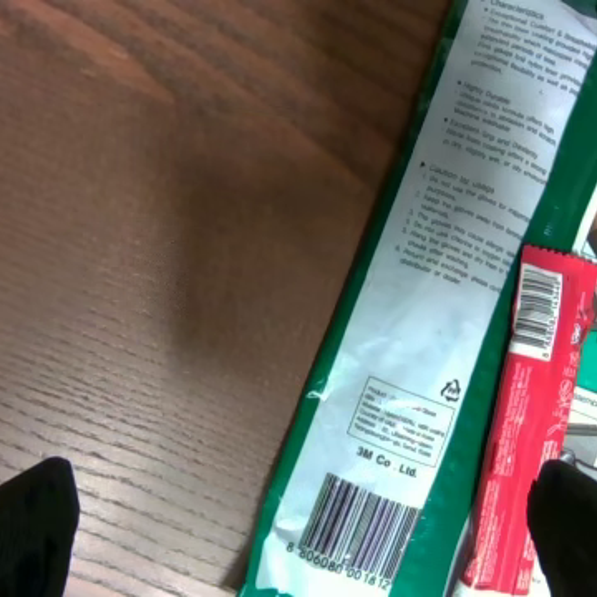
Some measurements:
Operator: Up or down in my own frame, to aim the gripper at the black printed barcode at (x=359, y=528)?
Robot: Shift down.
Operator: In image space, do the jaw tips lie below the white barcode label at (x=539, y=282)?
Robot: Yes.
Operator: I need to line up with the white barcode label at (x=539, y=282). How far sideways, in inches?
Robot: About 3.4 inches right, I think.
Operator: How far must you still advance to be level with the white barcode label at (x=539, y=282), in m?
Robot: 0.107 metres from the fingertips.
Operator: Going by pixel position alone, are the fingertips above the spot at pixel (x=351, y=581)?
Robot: Yes.
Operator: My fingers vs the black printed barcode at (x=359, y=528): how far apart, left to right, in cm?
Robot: 2.2 centimetres right, roughly.
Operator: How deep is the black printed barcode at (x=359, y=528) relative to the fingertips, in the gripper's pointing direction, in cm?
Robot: Estimated 6.5 centimetres.
